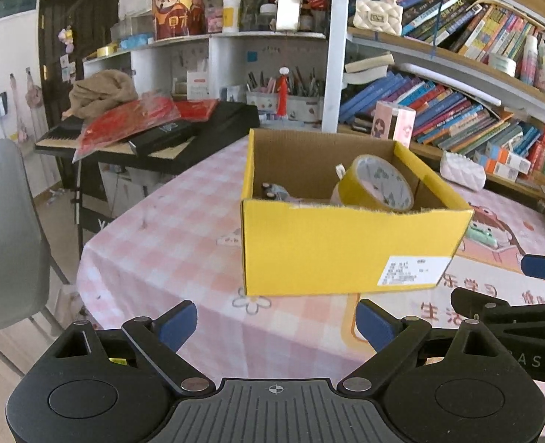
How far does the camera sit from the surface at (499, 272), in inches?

12.6 in

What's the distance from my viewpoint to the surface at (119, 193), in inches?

48.5 in

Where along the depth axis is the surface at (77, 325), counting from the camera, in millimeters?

75 mm

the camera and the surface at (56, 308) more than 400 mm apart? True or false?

true

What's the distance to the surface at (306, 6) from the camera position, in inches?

24.4 in

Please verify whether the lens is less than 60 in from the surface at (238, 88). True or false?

true

